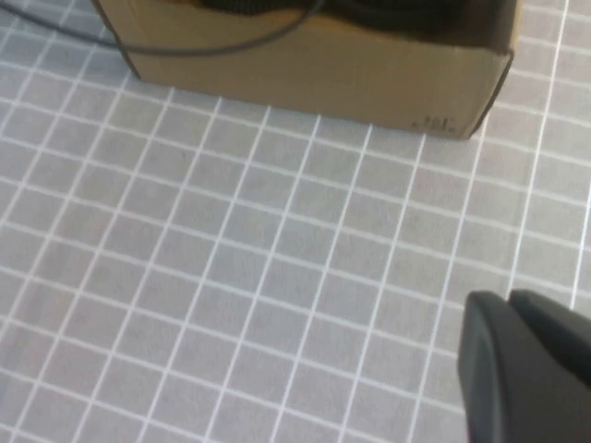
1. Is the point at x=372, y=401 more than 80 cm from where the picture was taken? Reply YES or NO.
NO.
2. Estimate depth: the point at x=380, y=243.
By my estimate, the point at x=380, y=243 is 46.9 cm from the camera.
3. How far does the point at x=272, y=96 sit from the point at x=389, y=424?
The distance of the point at x=389, y=424 from the point at x=272, y=96 is about 29.5 cm.
